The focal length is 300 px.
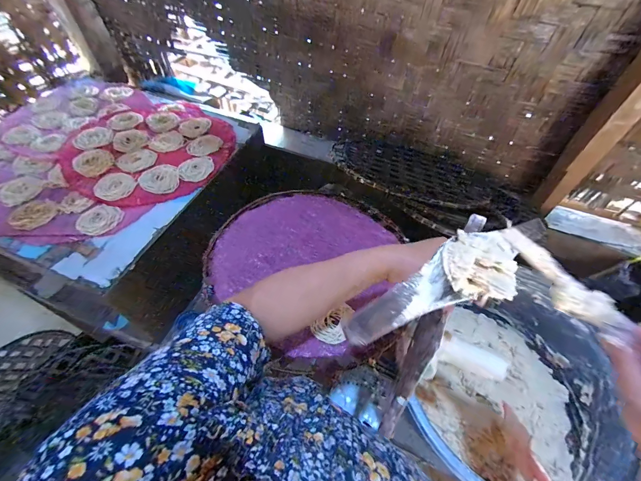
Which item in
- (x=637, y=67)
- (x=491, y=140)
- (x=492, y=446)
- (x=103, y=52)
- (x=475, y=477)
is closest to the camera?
(x=475, y=477)

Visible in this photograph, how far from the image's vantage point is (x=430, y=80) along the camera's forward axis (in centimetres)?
73.8

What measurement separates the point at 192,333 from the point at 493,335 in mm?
597

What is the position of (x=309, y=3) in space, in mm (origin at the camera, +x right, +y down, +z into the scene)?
(-26, -563, 722)

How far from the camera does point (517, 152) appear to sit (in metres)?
0.782

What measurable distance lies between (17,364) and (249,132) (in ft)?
3.815

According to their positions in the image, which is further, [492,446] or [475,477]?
[492,446]

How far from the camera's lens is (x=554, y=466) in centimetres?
49.6

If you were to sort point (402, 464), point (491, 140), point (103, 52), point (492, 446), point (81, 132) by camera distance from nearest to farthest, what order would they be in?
point (402, 464) → point (492, 446) → point (81, 132) → point (491, 140) → point (103, 52)

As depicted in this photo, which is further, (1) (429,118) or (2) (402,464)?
(1) (429,118)

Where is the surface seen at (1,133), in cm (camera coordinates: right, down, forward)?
(-74.4, -24.9, 70.7)

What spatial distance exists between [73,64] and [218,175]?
0.844 meters

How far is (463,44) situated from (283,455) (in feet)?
2.576

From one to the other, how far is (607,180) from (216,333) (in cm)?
97.0

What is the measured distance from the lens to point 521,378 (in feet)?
1.859

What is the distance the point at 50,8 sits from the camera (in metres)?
0.925

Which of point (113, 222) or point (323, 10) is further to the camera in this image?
point (323, 10)

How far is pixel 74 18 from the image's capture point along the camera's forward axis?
2.954 ft

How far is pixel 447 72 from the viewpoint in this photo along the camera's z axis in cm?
70.6

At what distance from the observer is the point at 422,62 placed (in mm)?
717

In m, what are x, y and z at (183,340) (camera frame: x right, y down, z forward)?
(-0.129, 0.094, 0.285)

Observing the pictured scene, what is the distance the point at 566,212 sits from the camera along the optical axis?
32.41 inches

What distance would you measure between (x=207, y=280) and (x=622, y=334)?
0.547m
